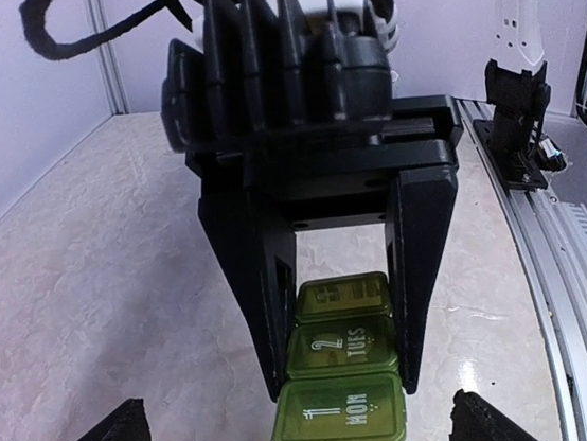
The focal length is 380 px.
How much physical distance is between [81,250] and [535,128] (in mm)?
611

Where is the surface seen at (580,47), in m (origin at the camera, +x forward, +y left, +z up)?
(0.528, -0.559, 0.347)

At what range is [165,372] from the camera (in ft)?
0.880

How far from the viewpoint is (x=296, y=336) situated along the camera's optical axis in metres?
0.135

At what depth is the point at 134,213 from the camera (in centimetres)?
43.9

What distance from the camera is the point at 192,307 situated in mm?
320

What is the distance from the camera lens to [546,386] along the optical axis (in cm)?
22.7

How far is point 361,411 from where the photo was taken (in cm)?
10.0

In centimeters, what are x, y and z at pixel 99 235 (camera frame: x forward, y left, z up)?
(41.0, 23.4, -1.7)

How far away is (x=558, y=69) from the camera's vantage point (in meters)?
0.571

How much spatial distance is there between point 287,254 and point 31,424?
0.273 metres

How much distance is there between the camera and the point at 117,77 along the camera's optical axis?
2.475ft

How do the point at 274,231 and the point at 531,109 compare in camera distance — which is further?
the point at 531,109

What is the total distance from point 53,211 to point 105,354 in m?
0.287

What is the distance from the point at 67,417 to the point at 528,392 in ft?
1.193

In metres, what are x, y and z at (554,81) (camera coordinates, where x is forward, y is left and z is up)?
(0.589, -0.521, 0.285)

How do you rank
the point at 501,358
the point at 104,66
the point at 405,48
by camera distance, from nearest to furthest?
the point at 501,358 → the point at 405,48 → the point at 104,66

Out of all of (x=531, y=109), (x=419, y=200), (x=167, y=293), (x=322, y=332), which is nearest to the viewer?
(x=419, y=200)

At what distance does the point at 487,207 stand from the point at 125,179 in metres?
0.488

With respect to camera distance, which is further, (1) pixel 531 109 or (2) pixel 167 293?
(1) pixel 531 109

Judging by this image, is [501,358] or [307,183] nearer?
[307,183]

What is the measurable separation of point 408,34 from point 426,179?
24.96 inches

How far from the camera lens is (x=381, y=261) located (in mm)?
350
